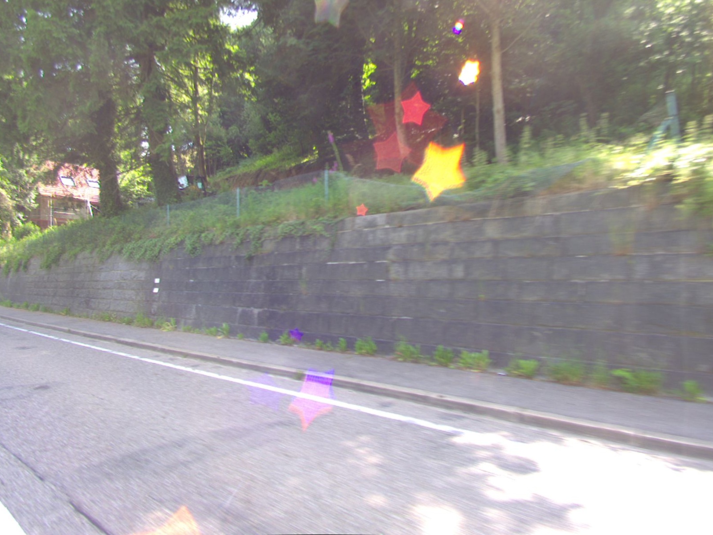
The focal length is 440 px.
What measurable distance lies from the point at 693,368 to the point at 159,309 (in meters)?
11.3

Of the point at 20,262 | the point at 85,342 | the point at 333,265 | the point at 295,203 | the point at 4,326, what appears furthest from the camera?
the point at 20,262

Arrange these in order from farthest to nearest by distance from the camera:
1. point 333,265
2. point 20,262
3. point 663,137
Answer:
point 20,262 → point 333,265 → point 663,137

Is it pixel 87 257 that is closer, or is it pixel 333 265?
pixel 333 265

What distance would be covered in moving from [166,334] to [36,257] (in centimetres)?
1367

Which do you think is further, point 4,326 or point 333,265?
point 4,326

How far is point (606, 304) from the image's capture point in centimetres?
564

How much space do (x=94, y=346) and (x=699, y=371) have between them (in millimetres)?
11313

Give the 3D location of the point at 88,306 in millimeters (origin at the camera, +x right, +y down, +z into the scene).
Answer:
(-9351, 1338, 14865)

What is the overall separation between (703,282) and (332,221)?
223 inches

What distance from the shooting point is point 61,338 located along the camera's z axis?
39.4ft

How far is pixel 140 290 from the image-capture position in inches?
503

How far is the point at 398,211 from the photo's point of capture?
787 cm

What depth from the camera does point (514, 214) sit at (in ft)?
21.2

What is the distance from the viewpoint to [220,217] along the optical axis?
38.8 ft

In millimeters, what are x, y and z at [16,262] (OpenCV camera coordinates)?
(-18227, -237, 22596)

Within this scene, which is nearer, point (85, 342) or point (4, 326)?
point (85, 342)

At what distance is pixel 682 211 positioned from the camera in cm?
538

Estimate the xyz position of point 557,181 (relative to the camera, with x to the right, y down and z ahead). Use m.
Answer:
(2.75, -1.14, 6.32)

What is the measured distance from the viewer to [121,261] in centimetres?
1388

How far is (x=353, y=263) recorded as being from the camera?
809 centimetres

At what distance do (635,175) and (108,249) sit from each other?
48.7ft

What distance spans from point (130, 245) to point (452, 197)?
1120 cm
